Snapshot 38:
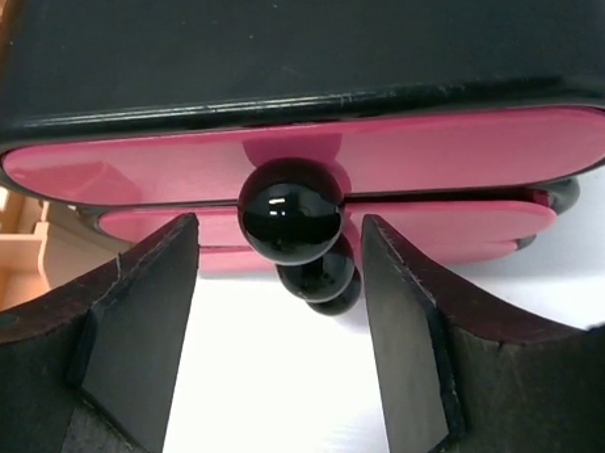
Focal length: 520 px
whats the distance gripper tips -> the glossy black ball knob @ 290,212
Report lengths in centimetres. 1.5 centimeters
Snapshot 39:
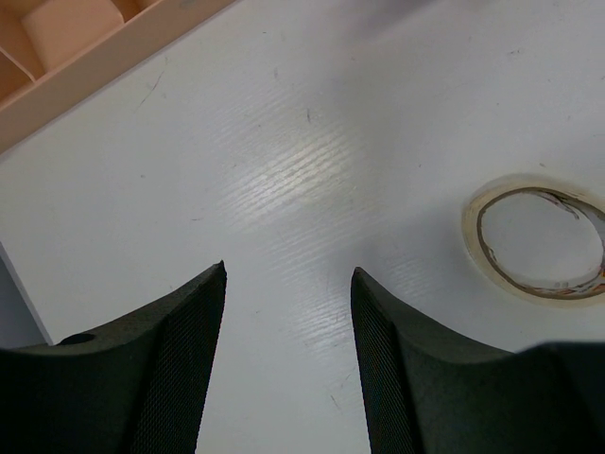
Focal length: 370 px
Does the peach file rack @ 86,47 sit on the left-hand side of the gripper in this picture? yep
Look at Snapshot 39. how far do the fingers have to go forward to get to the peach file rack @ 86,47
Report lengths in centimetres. 19.2 centimeters
